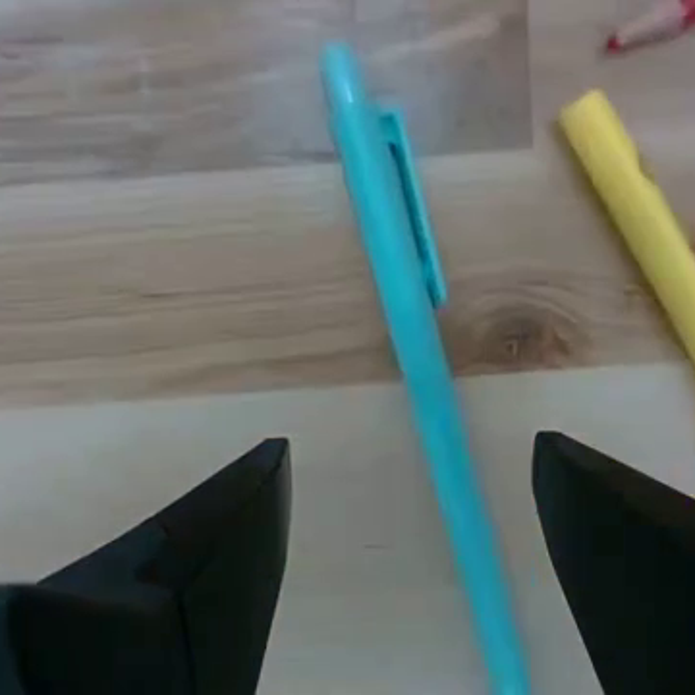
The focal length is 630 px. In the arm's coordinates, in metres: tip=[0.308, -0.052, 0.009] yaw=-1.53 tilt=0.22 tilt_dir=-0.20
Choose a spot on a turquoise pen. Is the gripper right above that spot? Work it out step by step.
Turquoise pen: at (416, 367)
Where the gripper would land: (397, 436)
Error right in the picture ≈ 0.003 m
Error up in the picture ≈ 0.015 m
Picture right, in the arm's axes = (cos(yaw), sin(yaw)) = (cos(-1.53), sin(-1.53)) = (0.041, -0.999)
Picture up, in the arm's axes = (-sin(yaw), cos(yaw)) = (0.999, 0.041)
Move = error right * picture right + error up * picture up = 0.003 * (0.041, -0.999) + 0.015 * (0.999, 0.041) = (0.015, -0.002) m
New position = tip + move = (0.308, -0.052) + (0.015, -0.002) = (0.323, -0.054) m
Distance to move = sqrt(0.015^2 + (-0.002)^2) = 0.015 m
Lined up (within 0.02 m)? 0.015 < 0.02, so yes
